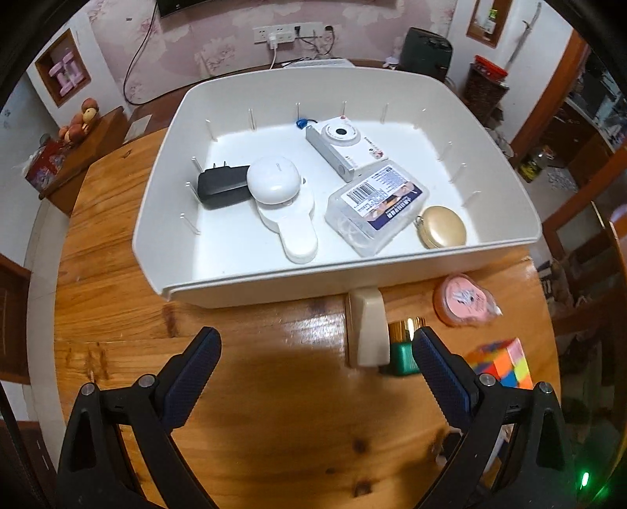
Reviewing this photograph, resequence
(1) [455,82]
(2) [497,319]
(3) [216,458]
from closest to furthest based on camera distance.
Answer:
(3) [216,458], (2) [497,319], (1) [455,82]

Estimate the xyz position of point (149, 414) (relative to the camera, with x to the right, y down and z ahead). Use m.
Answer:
(-0.049, 0.046, 0.048)

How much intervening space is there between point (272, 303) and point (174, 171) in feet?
0.47

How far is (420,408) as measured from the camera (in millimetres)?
162

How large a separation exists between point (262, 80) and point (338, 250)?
0.682ft

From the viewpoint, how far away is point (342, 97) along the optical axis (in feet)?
0.80

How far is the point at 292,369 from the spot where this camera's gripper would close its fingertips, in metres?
0.07

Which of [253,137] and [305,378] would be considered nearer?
[305,378]

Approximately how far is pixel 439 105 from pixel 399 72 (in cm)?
6.5

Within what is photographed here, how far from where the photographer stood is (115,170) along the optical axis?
25.8cm

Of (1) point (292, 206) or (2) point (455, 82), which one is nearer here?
(1) point (292, 206)

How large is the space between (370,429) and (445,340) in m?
0.10

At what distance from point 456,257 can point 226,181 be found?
8.04 inches

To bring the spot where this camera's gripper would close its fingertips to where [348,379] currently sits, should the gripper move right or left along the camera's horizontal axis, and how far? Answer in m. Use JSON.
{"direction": "right", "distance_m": 0.028}

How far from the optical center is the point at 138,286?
0.20 metres

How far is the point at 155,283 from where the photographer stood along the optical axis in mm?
133

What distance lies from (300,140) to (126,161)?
0.27m

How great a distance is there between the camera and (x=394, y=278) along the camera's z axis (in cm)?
16.4

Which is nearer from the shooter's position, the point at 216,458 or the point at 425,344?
the point at 425,344

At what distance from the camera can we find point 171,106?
2.573 ft

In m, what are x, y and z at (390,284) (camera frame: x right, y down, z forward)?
(0.060, 0.018, 0.184)

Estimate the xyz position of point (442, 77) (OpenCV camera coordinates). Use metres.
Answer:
(0.624, -0.898, 0.791)

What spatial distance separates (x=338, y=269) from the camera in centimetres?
12.0

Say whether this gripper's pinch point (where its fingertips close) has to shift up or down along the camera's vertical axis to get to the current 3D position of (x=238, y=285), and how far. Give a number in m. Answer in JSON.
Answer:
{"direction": "up", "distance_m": 0.022}

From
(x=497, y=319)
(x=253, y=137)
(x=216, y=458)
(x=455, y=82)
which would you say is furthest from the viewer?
(x=455, y=82)

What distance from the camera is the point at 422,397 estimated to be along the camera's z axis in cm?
16.6

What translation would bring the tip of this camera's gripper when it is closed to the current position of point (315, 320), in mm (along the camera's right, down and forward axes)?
(1, 13, 60)
